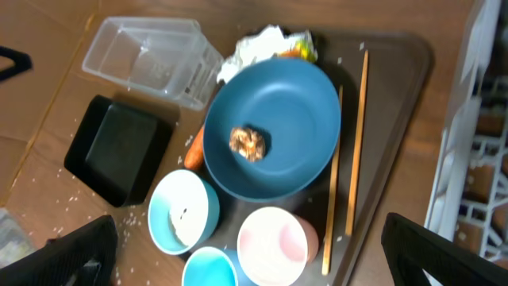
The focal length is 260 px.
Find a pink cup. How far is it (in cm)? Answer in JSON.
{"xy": [278, 245], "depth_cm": 25.7}
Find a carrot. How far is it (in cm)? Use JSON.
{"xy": [194, 158], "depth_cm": 41.9}
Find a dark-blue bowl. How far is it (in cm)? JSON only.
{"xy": [278, 99], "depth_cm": 39.6}
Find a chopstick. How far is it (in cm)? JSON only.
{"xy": [353, 187], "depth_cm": 31.0}
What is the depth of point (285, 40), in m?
0.390
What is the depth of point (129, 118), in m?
0.580
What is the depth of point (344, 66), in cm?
36.3
